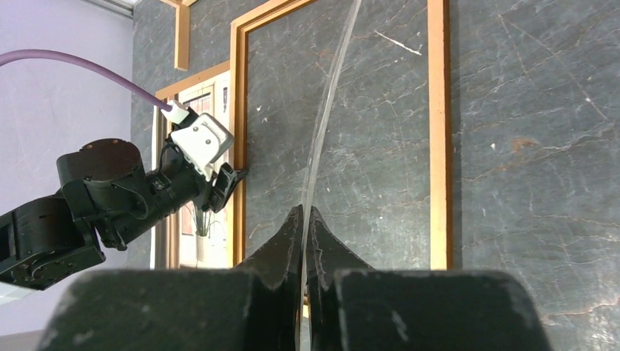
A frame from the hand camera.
> Distance of the surface at column 478, row 196 from the lens? Measure in centimetres.
Approx. 29.8cm
> Let me know the depth of the surface at column 248, row 14. Measure in centimetres.
Approx. 50.4cm
> Determine the distance from the surface at column 248, row 14 to the surface at column 478, row 196. Measure in centimetres.
Approx. 42.7cm
> What's the range from the camera to the surface at column 426, row 149? Measure in centimetres.
Approx. 33.1cm
> how far is it the surface at column 322, row 172 to the surface at column 76, row 50
Measure in centimetres.
Approx. 78.0cm
> ok so the surface at column 32, row 227 and the surface at column 322, row 172, which one is further away from the camera in this shot
The surface at column 322, row 172
> depth from camera for the surface at column 149, row 155
Measure in centimetres.
Approx. 74.1cm
